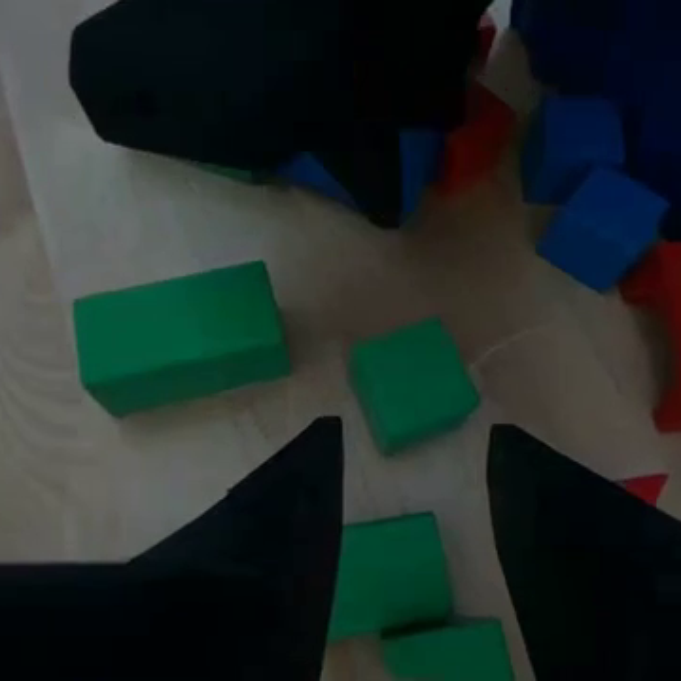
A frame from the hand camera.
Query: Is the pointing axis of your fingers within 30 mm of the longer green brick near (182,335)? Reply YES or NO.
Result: NO
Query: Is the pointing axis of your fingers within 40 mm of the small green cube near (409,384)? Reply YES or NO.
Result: YES
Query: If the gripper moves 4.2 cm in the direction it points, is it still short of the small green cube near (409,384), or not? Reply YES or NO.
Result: YES
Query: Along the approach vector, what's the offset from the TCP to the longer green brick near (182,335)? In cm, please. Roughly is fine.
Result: 8 cm
